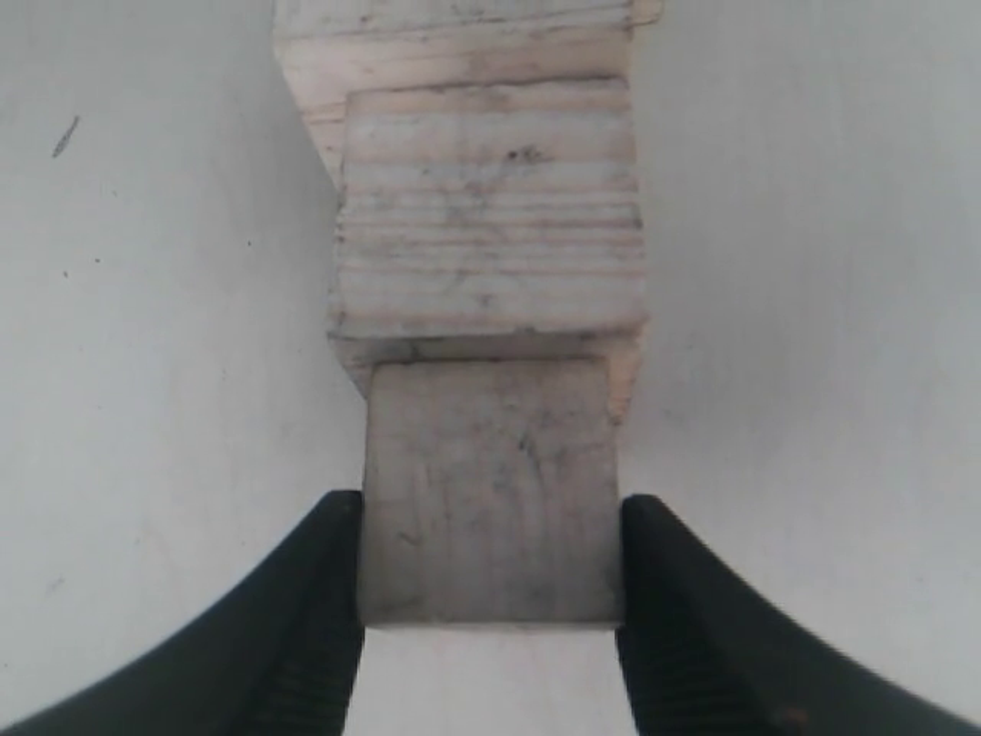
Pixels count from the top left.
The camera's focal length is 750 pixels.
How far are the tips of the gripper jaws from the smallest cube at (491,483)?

roughly 1.1 cm

